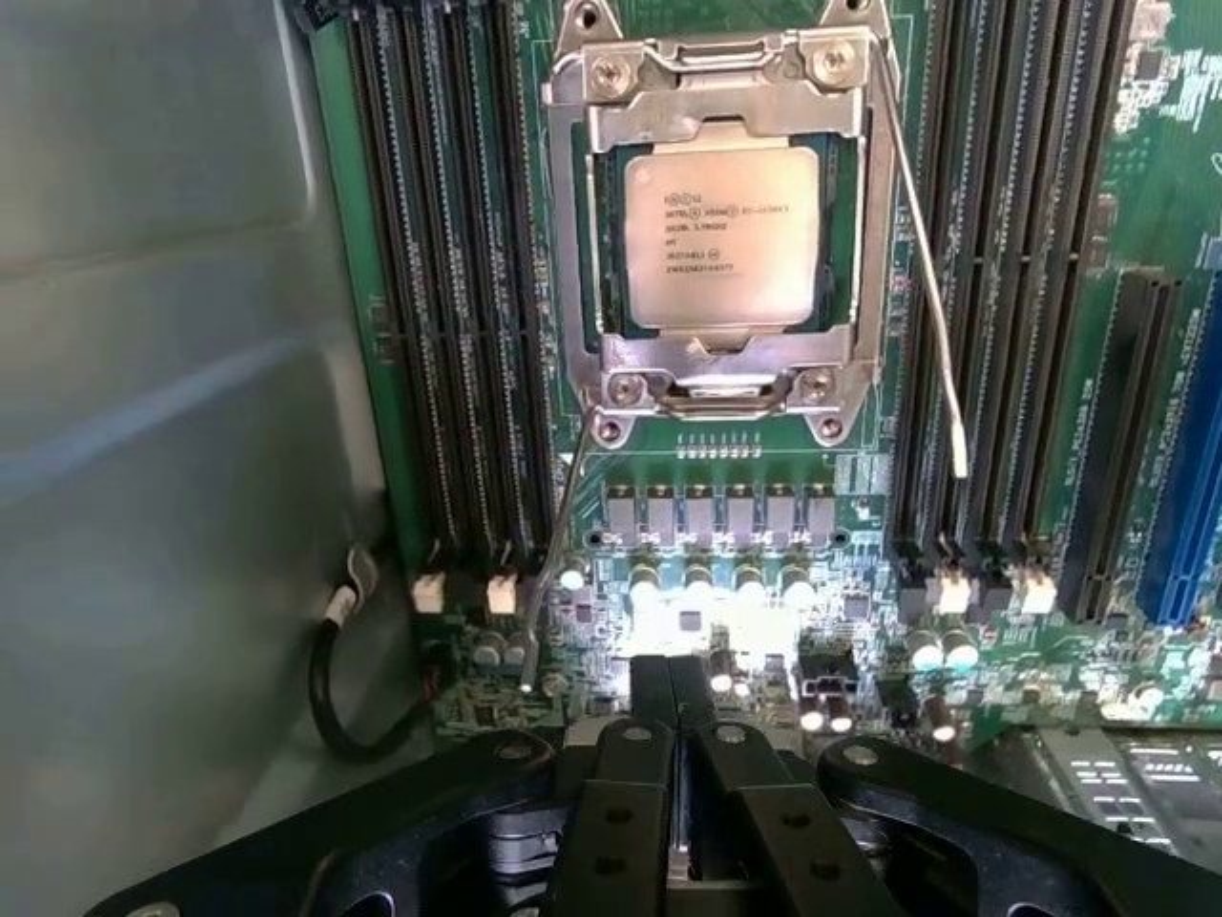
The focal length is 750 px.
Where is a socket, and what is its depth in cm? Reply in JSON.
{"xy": [606, 373], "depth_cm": 18.5}
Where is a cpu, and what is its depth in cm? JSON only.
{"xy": [722, 234], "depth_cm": 16.9}
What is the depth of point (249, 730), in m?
0.153
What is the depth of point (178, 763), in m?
0.131
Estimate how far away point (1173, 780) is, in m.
0.204
